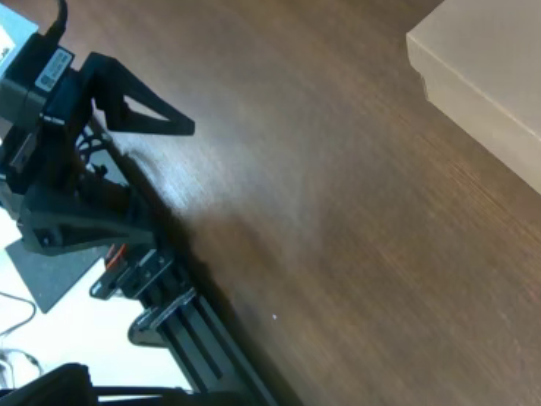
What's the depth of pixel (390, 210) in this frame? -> 435 millimeters
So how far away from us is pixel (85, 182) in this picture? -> 442 millimeters
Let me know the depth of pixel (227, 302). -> 480 millimeters
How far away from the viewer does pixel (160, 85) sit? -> 616 millimeters
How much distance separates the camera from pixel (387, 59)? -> 487 millimeters
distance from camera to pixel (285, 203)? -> 486 millimeters
